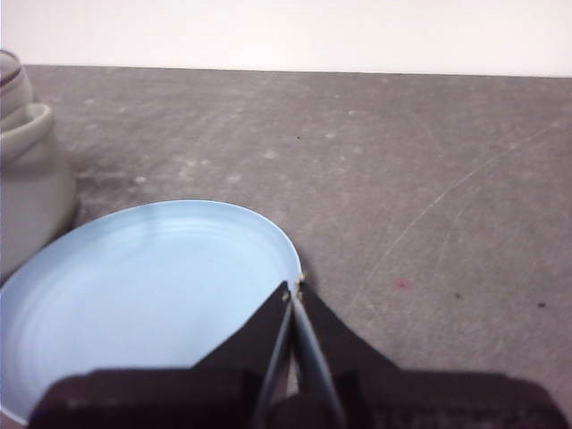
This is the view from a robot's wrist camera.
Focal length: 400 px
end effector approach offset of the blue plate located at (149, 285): 14.4 cm
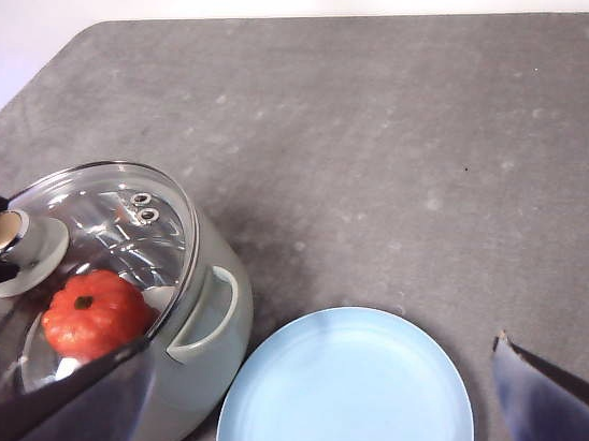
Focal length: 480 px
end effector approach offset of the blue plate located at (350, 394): 22.1 cm
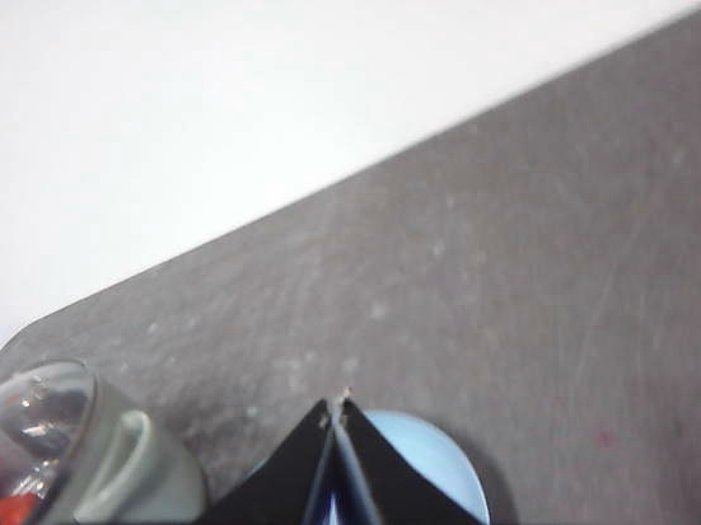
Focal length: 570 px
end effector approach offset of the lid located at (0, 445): 27.1 cm
